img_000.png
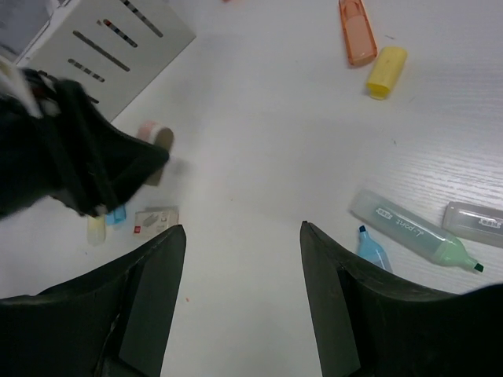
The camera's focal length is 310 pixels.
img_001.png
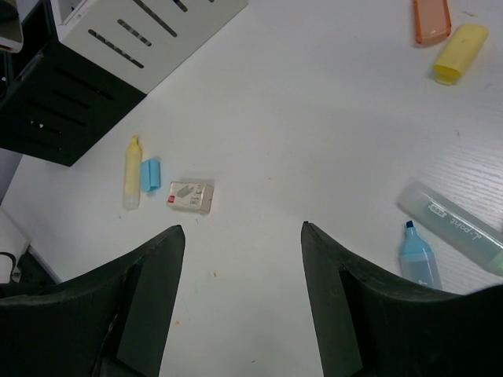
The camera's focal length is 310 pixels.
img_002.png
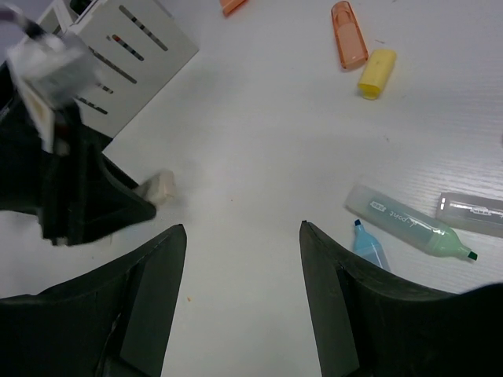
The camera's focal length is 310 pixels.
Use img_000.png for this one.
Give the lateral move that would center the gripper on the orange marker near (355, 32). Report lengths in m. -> Right by 0.107 m
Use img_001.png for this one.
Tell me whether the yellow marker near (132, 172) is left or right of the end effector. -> Left
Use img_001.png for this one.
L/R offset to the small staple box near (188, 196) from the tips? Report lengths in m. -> Left by 0.065 m
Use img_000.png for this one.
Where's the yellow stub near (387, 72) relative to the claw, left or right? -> Right
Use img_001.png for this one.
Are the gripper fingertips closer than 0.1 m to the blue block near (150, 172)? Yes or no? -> No
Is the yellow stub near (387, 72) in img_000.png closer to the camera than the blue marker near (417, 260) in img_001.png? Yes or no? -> No
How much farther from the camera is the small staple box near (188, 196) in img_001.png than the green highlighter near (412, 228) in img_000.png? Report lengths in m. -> 0.105 m
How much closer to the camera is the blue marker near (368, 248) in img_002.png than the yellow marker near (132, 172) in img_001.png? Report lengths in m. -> 0.154 m
